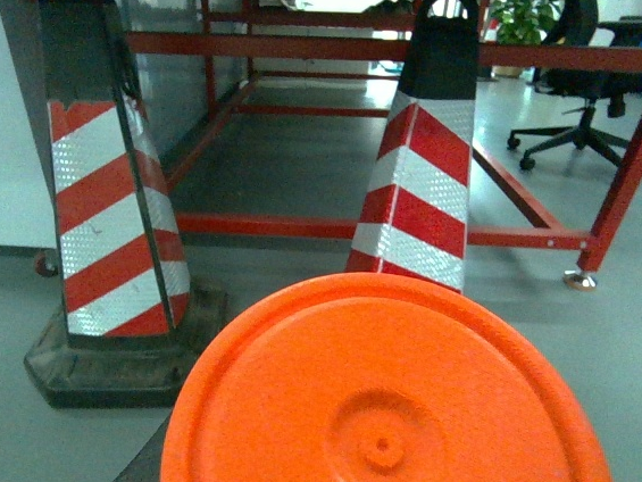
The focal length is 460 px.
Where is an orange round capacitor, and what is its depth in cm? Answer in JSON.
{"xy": [384, 424], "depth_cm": 7.3}
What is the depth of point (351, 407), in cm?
7.3
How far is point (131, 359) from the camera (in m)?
0.835
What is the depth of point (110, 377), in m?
0.804
